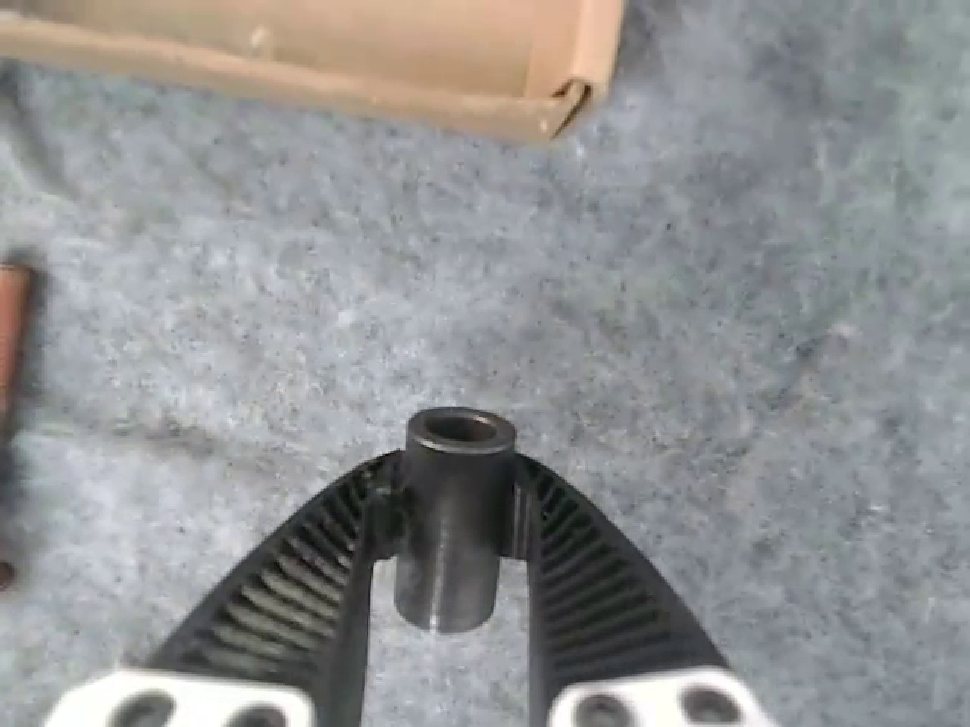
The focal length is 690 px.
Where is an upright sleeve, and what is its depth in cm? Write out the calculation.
Location: (456, 532)
Edge pixels: (456, 631), (468, 409)
Apparent span = sqrt((468 - 456)**2 + (631 - 409)**2) = 222 px
True span ~ 3.8 cm
Distance = focal length * true span / apparent span = 690 * 3.8 / 222 = 11.8 cm
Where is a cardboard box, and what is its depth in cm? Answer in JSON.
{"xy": [379, 93], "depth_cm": 10.6}
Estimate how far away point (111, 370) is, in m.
0.15
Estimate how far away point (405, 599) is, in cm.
12.1
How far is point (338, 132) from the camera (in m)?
0.14
